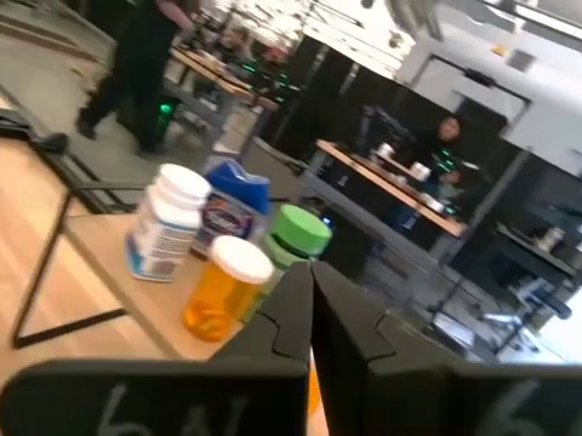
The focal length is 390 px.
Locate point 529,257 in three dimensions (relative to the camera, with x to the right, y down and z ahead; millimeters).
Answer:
(1644, 272, 2798)

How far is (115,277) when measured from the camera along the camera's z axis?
0.932ft

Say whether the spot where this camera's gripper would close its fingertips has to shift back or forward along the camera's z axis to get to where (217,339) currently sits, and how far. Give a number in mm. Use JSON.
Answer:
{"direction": "forward", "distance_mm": 173}

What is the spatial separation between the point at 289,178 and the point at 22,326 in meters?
4.51

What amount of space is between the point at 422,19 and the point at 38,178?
4.38 m

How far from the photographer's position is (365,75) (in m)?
4.31

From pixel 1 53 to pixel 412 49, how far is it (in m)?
4.09

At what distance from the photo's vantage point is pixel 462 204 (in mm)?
3114

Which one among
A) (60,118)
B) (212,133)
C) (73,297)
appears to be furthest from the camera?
(212,133)

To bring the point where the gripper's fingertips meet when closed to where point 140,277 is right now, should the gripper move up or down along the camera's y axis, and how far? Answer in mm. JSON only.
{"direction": "down", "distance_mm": 28}

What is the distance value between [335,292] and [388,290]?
10.607 feet

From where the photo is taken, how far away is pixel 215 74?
10.932ft

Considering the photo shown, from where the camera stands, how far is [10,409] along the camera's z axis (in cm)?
3.4

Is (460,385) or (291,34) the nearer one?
(460,385)

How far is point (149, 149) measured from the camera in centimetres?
348.5

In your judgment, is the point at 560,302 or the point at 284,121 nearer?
the point at 560,302

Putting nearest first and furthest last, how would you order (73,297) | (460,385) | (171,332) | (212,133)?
(460,385)
(171,332)
(73,297)
(212,133)

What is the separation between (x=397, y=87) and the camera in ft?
13.74

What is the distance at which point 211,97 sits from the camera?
368.2 centimetres

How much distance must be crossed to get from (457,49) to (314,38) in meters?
1.52

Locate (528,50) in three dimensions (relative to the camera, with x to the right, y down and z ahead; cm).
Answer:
(221.9, -157.7, 377.8)

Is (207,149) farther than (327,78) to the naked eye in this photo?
No

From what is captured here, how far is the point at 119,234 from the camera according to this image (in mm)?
332

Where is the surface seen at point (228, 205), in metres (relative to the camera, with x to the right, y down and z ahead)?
(-0.056, -0.011, 0.347)

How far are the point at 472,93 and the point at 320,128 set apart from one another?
1582mm

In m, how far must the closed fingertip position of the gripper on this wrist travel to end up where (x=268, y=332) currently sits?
0.04

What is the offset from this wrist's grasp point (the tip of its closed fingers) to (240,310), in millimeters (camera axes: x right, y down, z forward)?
(-40, 48, 169)
